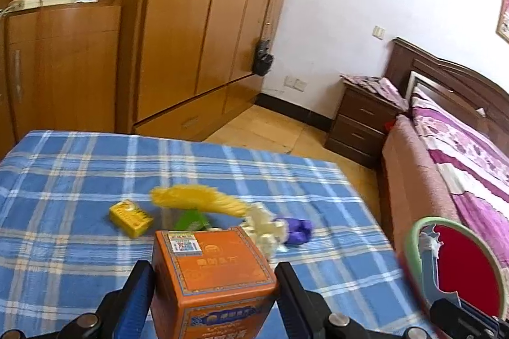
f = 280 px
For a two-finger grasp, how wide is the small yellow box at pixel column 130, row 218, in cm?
3cm
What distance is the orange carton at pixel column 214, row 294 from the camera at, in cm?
9cm
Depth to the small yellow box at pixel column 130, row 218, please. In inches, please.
11in
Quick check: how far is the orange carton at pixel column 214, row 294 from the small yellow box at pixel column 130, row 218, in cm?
20cm
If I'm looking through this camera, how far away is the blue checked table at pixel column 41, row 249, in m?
0.23m
